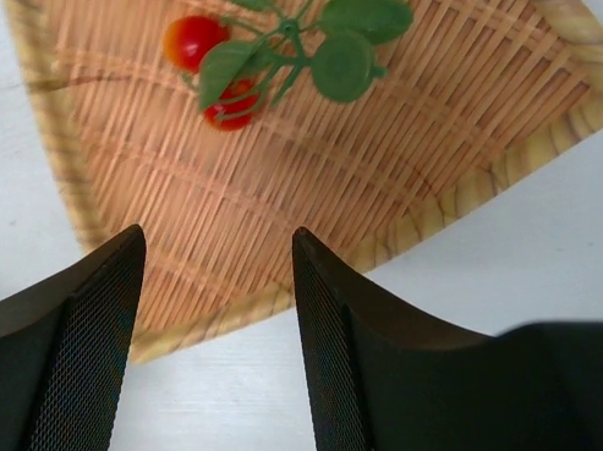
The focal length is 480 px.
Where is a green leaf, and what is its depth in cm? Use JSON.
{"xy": [379, 17], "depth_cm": 16.6}
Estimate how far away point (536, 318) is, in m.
0.235
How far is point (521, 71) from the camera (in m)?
0.158
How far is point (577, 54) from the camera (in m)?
0.143
